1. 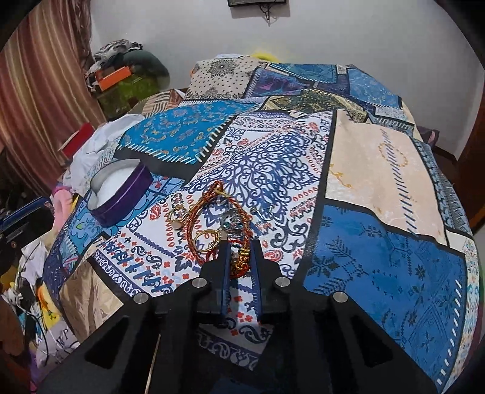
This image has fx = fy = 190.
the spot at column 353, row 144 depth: 197 mm
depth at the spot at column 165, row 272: 113 mm
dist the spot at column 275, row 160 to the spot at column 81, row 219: 293 mm
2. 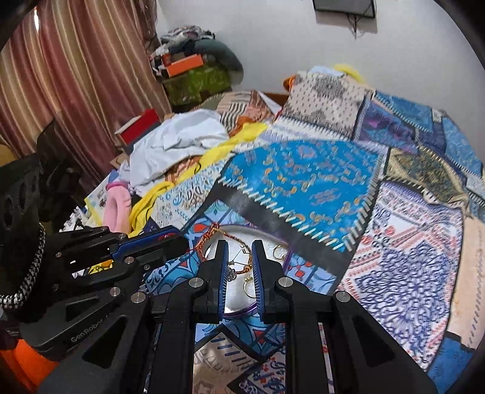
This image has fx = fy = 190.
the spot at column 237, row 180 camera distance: 272 mm
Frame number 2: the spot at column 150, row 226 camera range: 337 mm
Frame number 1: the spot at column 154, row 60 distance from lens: 1151 mm
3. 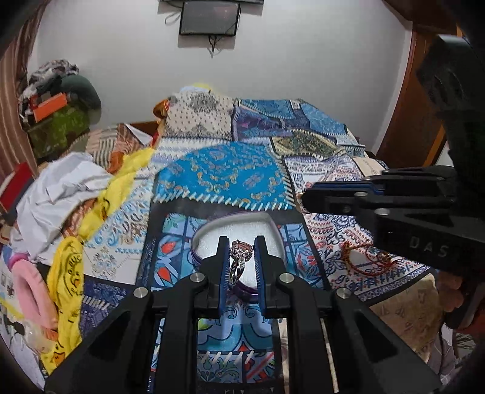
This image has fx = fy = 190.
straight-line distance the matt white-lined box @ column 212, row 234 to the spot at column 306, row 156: 287 mm
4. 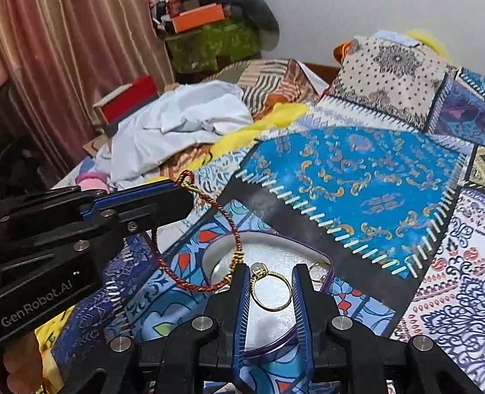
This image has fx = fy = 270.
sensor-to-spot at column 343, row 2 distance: 1056 mm
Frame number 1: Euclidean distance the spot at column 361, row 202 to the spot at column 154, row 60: 1763 mm
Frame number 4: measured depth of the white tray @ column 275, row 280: 185 mm
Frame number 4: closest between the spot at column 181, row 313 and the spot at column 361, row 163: the spot at column 181, row 313
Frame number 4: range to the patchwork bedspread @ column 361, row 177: 262 mm
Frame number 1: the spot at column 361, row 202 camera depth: 132 mm
